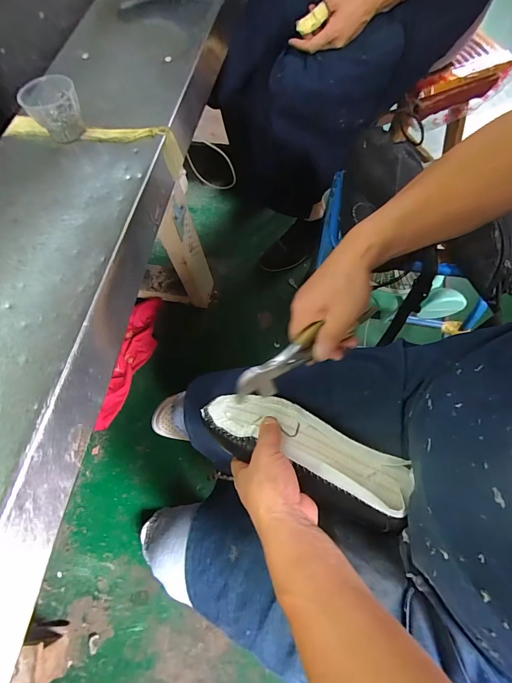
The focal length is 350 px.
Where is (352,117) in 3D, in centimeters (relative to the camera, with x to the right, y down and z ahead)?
(22.3, -51.7, 80.3)

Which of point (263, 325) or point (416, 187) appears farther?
point (263, 325)

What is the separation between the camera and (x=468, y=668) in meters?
0.286

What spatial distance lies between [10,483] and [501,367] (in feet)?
1.340

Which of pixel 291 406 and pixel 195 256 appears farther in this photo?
pixel 195 256

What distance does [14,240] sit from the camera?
0.387 metres

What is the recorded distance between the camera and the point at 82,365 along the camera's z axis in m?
0.333

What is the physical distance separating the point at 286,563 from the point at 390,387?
0.757 feet

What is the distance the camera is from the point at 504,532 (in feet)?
0.746

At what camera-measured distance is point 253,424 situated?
39.6 cm

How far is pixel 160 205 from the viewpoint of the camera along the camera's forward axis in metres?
0.432

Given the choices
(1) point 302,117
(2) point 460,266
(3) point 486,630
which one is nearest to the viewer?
(3) point 486,630

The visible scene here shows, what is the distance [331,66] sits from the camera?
0.689 metres

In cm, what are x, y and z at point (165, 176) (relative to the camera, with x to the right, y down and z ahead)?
(-11.7, -21.2, 44.8)

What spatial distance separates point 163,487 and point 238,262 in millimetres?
726

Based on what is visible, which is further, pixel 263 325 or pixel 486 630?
pixel 263 325

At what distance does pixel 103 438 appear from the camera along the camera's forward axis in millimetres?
998

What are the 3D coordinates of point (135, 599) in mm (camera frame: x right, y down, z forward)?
(-289, 621, 836)

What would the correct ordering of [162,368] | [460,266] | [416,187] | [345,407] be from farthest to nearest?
[162,368], [460,266], [345,407], [416,187]

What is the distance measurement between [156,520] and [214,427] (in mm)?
168

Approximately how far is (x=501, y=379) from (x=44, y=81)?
0.584 m

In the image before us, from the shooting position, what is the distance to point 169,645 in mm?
797

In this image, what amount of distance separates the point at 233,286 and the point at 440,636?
0.953 meters
